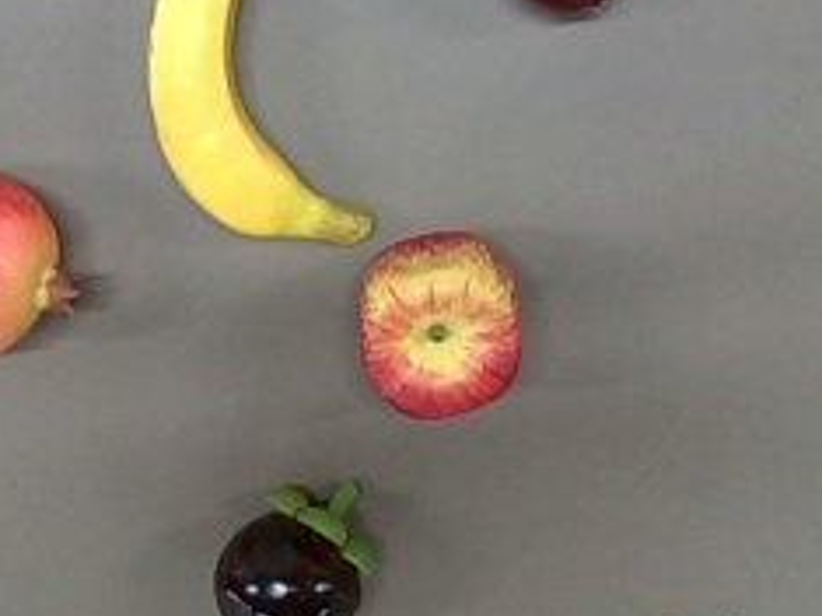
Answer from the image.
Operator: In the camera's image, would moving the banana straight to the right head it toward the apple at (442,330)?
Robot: Yes.
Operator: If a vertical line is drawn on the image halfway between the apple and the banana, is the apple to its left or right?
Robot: Right.
